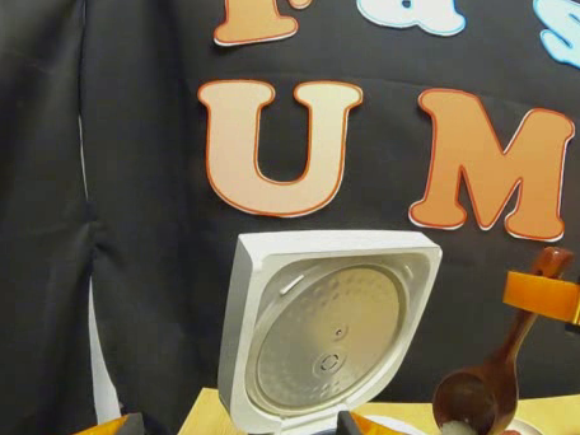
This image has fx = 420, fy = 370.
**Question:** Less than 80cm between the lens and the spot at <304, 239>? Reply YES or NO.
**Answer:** YES

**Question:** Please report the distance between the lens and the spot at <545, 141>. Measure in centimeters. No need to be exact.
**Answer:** Looks like 69cm.

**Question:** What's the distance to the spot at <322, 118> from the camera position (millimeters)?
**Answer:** The depth is 741mm.

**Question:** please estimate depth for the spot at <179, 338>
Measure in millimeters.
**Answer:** 829mm, roughly.

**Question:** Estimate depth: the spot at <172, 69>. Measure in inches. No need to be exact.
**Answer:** Looks like 30in.

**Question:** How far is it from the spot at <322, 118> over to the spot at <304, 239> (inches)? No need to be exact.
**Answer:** It comes to 19in.

